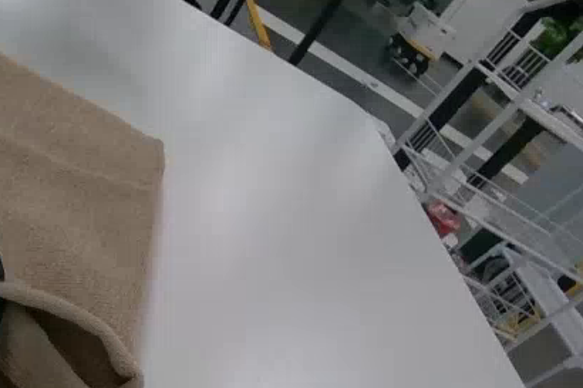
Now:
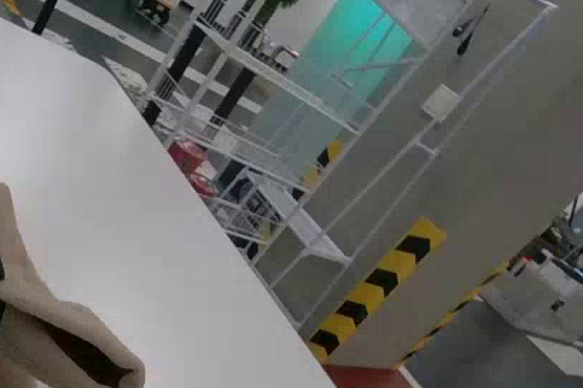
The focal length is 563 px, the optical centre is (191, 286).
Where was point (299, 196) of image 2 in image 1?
[568, 287]
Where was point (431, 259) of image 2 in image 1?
out of view
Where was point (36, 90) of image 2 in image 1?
[273, 124]
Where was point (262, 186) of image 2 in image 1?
[521, 269]
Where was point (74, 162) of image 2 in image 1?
[305, 226]
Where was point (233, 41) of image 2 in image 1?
[528, 90]
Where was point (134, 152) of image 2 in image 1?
[387, 220]
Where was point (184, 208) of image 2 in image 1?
[451, 312]
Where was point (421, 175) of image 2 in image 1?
out of view
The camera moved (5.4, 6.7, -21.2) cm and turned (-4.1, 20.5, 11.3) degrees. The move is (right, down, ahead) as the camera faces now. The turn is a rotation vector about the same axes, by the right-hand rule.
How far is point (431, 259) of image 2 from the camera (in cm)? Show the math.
Match in image 1: out of view, so can't triangulate
Depth ≈ 233.9 cm
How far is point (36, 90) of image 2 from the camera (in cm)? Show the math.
Match in image 1: (273, 124)
Lens distortion: small
Corrected for the turn = (273, 124) rotated by (4.1, -20.5, -11.3) degrees = (30, 82)
Shift in y = 82 - 90 = -8 px, too small to triangulate
Depth ≈ 83.6 cm
